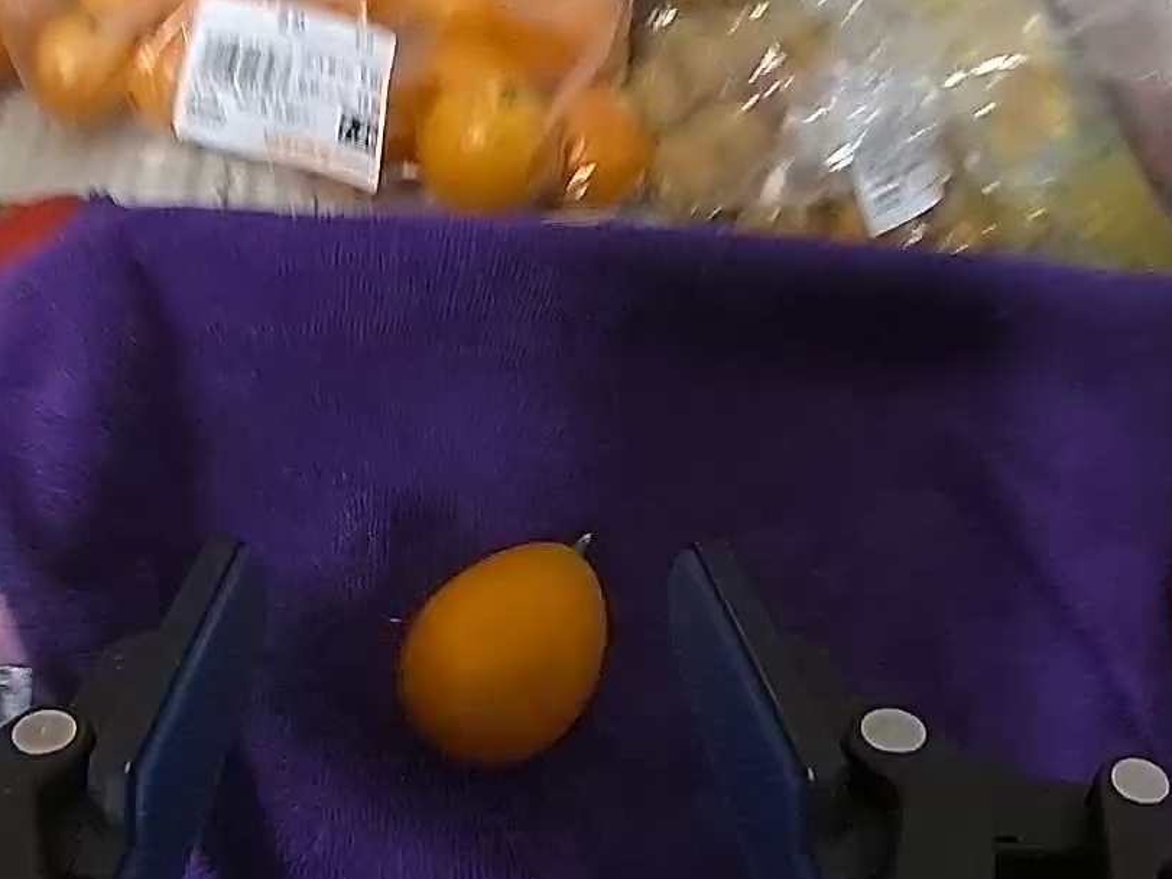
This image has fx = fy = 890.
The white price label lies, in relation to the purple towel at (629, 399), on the left side of it in the image.
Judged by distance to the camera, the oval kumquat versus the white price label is closer.
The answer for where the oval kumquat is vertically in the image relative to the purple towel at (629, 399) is down.
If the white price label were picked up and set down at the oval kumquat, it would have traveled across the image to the right.
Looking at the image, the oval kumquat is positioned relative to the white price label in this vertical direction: down.
